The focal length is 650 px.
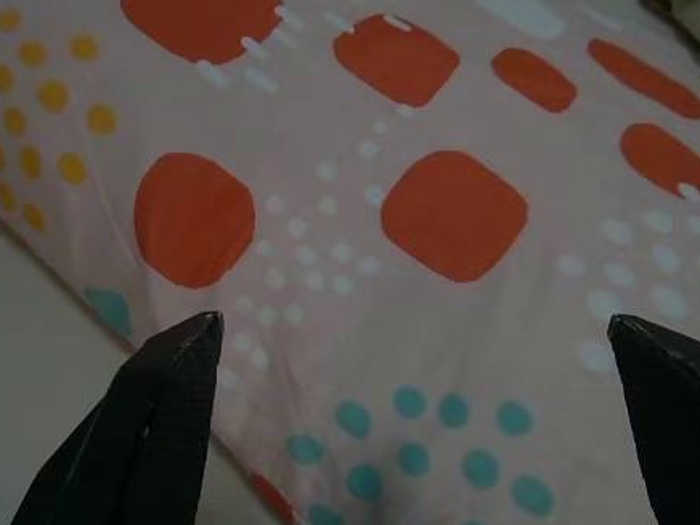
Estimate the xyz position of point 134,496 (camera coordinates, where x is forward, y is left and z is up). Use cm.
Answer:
(7.3, 2.4, -2.6)

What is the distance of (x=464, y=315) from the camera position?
281 mm

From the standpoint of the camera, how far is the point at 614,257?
29.4 cm

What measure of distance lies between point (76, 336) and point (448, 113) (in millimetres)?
234

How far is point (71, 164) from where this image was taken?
1.011 feet

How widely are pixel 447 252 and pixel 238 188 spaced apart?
0.323 feet

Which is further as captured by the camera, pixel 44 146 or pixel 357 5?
pixel 357 5

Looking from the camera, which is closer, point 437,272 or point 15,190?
point 437,272

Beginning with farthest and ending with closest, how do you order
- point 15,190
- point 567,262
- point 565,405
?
point 15,190 > point 567,262 > point 565,405

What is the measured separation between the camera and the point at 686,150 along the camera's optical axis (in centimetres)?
33.8

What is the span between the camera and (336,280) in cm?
29.0

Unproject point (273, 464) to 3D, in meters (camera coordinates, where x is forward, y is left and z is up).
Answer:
(0.284, 0.033, -0.087)

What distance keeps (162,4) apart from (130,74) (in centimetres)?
4.3

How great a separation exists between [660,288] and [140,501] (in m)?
0.269

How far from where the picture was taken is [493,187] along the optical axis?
12.03 inches

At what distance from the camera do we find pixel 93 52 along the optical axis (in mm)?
315

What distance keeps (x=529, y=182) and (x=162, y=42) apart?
7.41 inches

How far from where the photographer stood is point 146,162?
0.989 feet

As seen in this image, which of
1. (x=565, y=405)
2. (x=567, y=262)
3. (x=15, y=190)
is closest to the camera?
(x=565, y=405)

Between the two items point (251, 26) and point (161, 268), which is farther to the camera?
point (251, 26)

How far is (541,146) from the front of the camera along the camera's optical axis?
0.320m

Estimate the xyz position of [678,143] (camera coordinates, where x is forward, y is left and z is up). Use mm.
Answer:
(340, -172, 62)

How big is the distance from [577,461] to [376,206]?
136 millimetres
